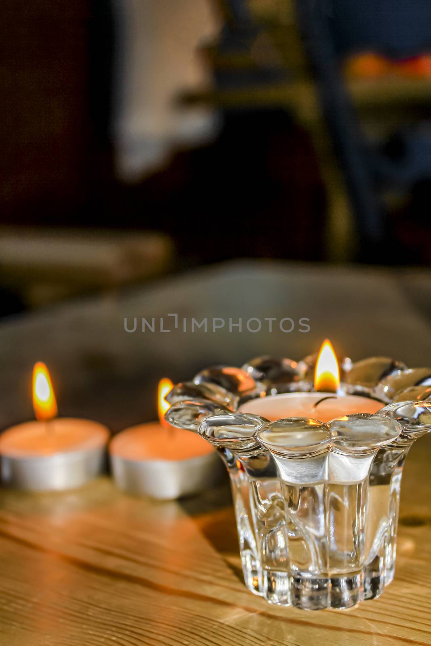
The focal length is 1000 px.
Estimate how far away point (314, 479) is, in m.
0.252
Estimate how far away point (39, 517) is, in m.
0.310
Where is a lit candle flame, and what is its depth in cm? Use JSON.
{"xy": [43, 393], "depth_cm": 34.5}
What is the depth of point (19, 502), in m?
0.320
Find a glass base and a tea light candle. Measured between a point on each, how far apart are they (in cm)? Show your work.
Glass base: at (312, 590), depth: about 25.7 cm
Tea light candle: at (310, 406), depth: about 27.3 cm
Gap across the image: about 4.6 cm
Depth gap = 27.3 - 25.7 = 1.6 cm
Straight-line distance = sqrt(gap across the image^2 + depth gap^2) = sqrt(4.6^2 + 1.6^2) = 4.9 cm
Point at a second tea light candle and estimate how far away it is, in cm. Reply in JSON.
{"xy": [162, 458], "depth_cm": 32.2}
